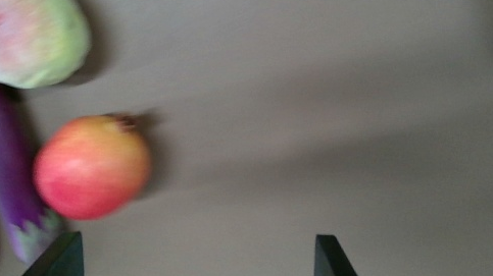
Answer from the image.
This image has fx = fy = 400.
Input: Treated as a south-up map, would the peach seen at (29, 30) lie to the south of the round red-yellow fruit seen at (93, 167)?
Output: Yes.
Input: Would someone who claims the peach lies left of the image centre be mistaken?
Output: No.
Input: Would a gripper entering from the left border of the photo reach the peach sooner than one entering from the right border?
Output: Yes.
